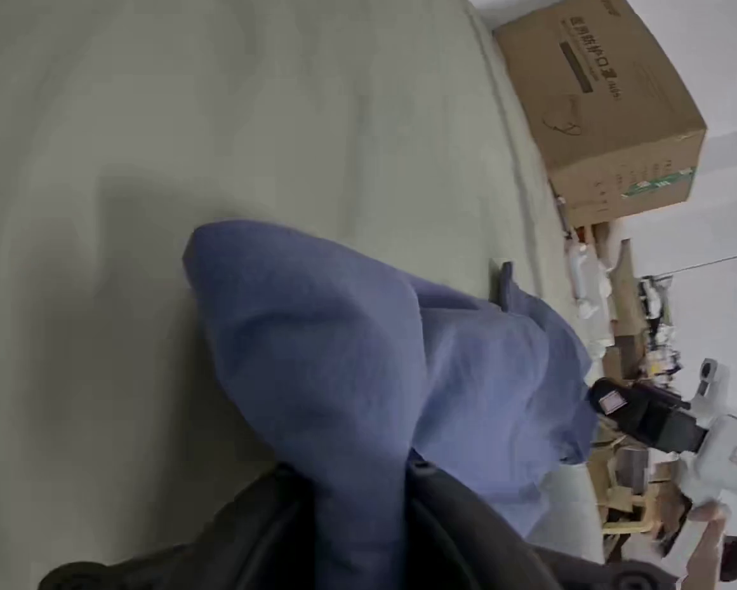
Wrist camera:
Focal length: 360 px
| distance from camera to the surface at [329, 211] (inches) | 6.2 |
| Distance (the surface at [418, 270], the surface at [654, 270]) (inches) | 119.5 |
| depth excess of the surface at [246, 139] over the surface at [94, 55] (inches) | 1.9 |
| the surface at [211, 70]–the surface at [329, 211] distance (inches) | 3.1 |
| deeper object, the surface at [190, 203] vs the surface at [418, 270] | surface at [418, 270] |
